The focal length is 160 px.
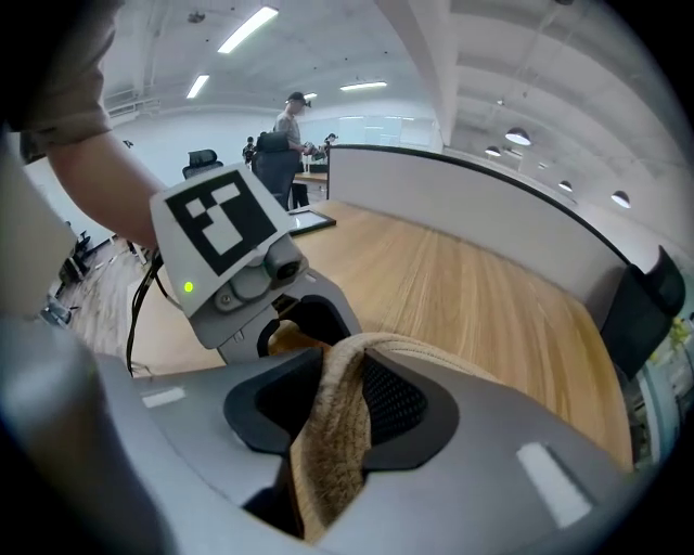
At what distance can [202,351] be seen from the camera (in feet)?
0.578

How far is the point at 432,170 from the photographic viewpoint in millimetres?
472

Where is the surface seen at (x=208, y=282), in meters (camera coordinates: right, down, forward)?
(-0.077, 0.006, 0.077)

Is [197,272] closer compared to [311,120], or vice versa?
[197,272]

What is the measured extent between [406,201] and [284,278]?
0.598 metres

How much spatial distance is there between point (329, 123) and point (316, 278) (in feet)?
21.938

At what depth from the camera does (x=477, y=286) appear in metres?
0.308

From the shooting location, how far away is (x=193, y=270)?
0.232ft

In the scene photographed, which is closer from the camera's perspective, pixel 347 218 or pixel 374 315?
pixel 374 315

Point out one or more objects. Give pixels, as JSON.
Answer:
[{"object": "person", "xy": [291, 130]}]

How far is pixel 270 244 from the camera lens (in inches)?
4.43

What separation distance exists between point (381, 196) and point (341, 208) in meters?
0.171

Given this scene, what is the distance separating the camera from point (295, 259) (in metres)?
0.119

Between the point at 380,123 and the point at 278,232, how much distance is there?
5823 mm

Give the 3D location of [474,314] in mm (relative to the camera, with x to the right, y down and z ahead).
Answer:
(232, 78, 244)

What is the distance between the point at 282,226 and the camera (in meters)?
0.124

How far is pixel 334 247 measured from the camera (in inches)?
15.63

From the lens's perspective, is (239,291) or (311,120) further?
(311,120)
